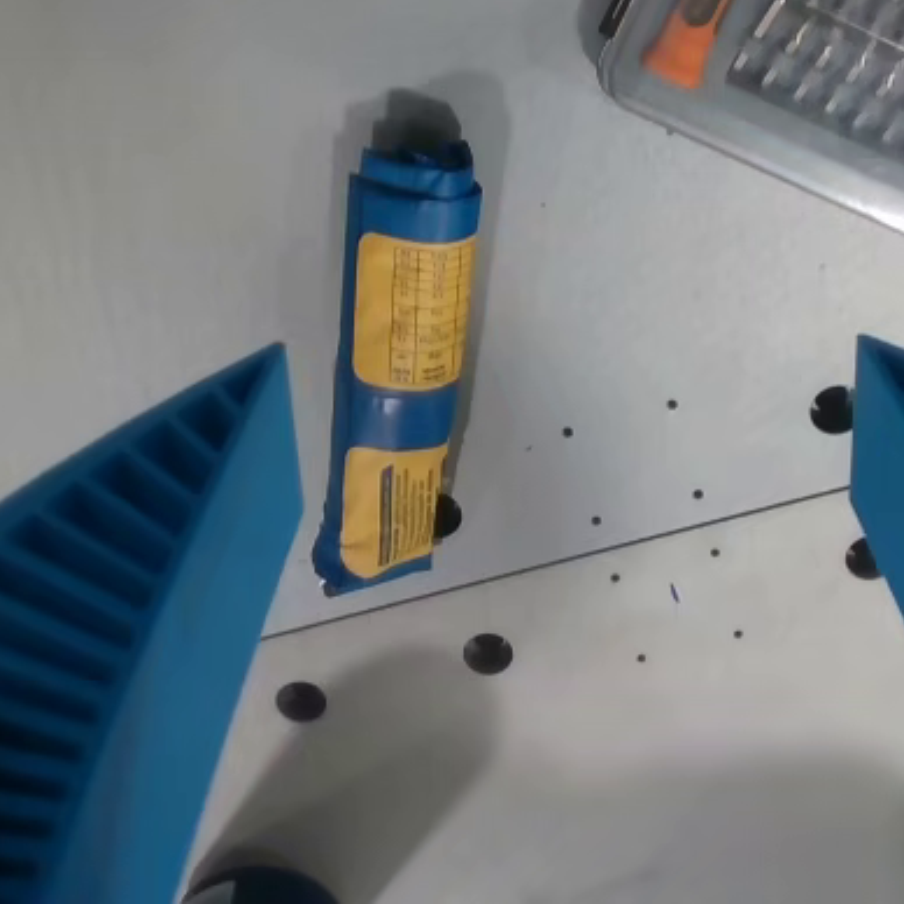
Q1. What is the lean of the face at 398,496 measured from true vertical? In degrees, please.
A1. 82 deg

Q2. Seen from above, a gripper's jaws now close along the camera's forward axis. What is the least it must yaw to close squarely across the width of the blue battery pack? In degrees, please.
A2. 84 deg

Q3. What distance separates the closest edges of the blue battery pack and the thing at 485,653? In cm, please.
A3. 4.8 cm

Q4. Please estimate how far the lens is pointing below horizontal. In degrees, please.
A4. 60 deg

